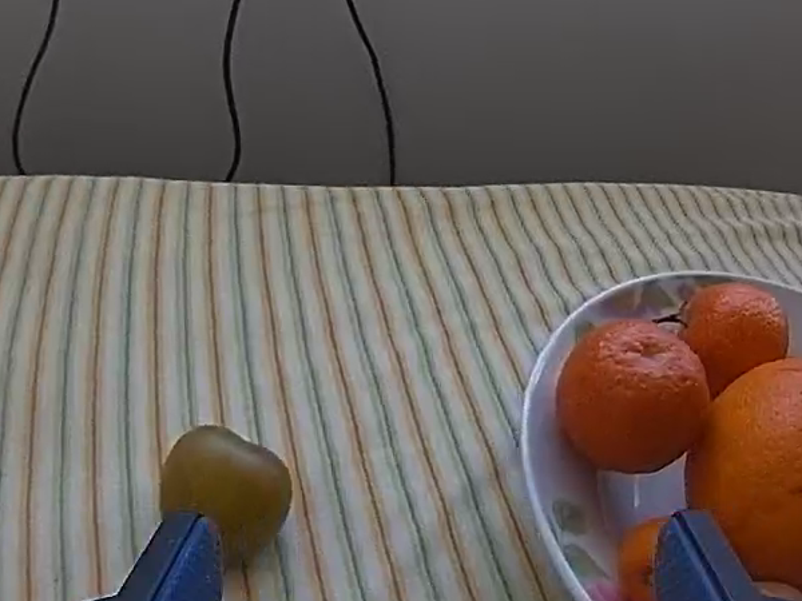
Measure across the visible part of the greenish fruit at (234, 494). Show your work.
Actual size ≈ 3.2 cm
Opposite edges: (172, 445), (278, 529)
Size in the image = √((278 - 172)² + (529 - 445)²) = 135 px
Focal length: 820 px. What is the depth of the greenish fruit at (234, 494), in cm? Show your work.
Depth = focal length × actual size / size in the image = 820 × 3.2 / 135 = 19.4 cm
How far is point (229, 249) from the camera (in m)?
0.283
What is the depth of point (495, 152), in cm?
52.9
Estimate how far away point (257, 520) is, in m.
0.185
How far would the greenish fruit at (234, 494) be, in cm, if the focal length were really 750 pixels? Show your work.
Depth = focal length × actual size / size in the image = 750 × 3.2 / 135 = 17.8 cm
